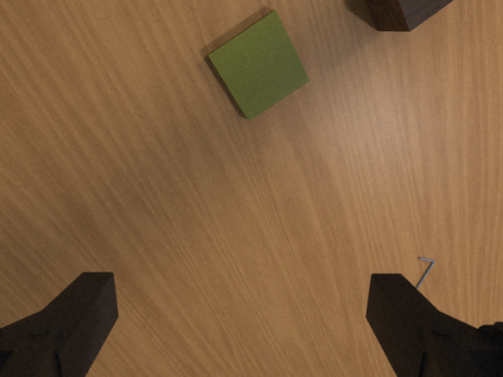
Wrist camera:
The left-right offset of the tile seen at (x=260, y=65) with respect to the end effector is 1.4 centimetres to the right.
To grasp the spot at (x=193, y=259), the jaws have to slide left.
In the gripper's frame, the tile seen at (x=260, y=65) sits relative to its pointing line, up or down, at 8.1 centimetres up.
